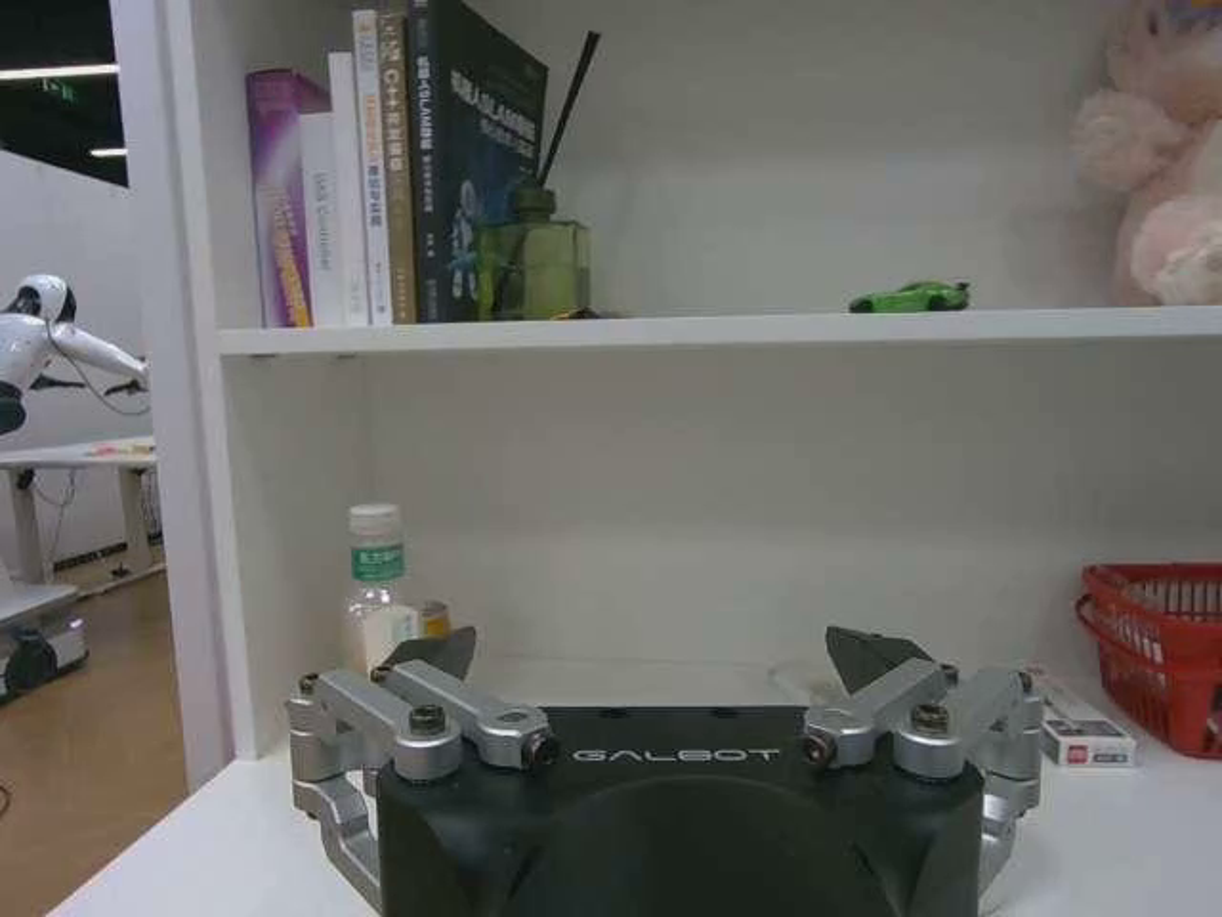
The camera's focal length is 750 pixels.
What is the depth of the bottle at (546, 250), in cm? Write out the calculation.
Actual size: about 9.5 cm
Opposite edges: (478, 253), (589, 249)
Size in pixels = sqrt((589 - 478)^2 + (253 - 249)^2) = 111 px
Depth = focal length * actual size / size in pixels = 750 * 9.5 / 111 = 64.2 cm
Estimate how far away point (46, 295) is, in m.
2.804
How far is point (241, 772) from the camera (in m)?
0.589
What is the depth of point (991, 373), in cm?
71.7
